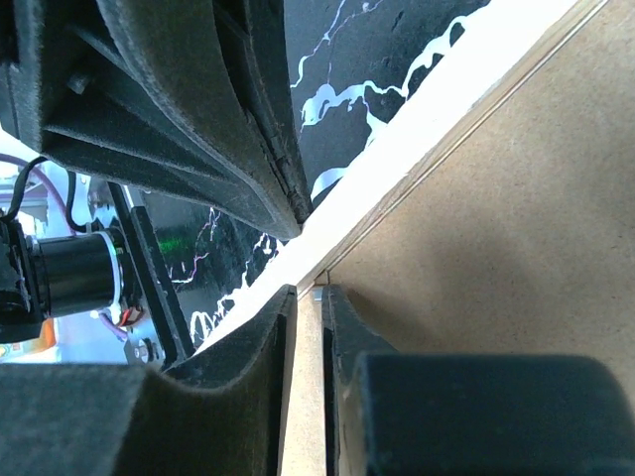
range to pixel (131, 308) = 13.8 inches
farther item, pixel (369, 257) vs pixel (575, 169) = Pixel (369, 257)
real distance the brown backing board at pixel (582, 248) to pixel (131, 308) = 13.3 inches
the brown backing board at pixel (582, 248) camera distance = 3.6 inches
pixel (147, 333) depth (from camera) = 13.4 inches
